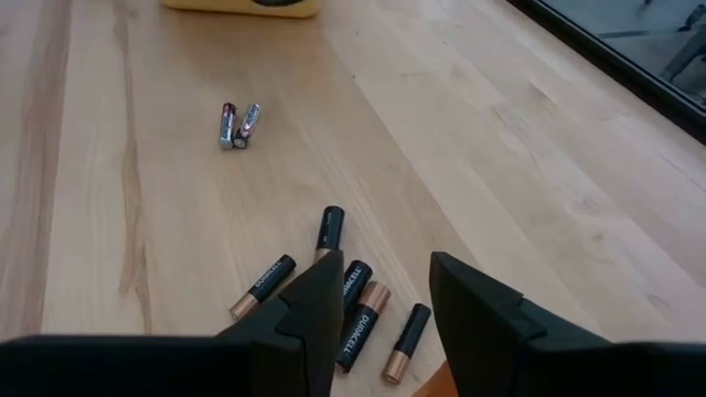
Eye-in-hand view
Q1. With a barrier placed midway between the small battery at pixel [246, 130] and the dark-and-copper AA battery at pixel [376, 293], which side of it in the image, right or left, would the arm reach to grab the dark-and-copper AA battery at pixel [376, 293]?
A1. right

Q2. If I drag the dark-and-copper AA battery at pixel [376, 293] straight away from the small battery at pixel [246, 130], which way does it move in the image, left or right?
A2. right

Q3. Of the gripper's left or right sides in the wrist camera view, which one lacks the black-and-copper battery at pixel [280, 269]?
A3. right

